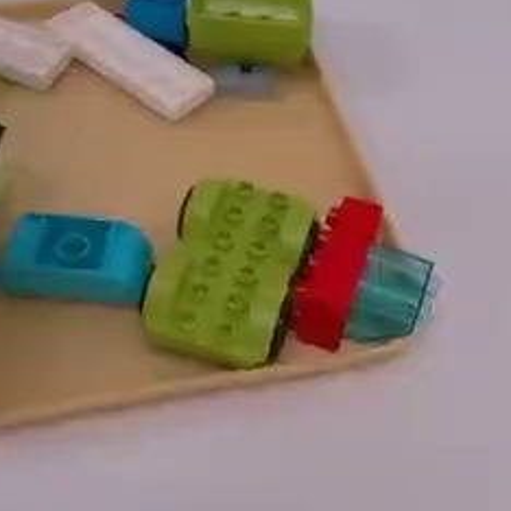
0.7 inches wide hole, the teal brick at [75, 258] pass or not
no
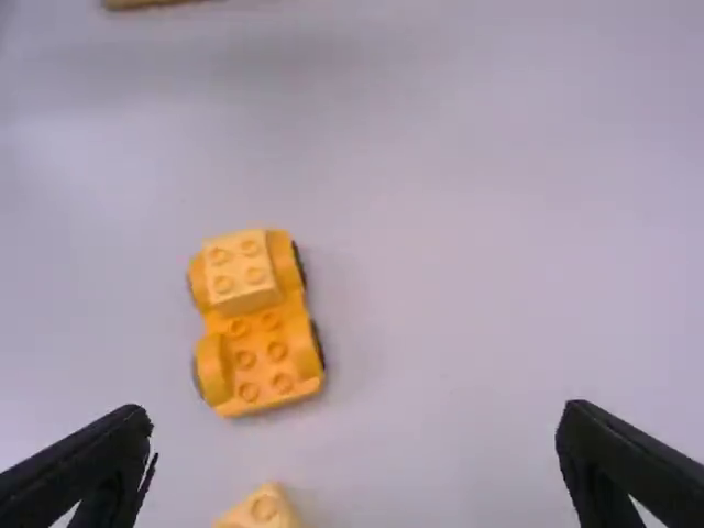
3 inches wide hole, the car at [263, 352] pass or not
yes
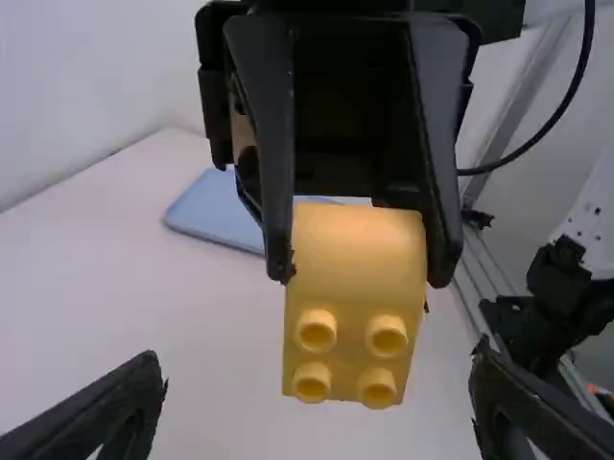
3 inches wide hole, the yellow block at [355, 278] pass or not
yes
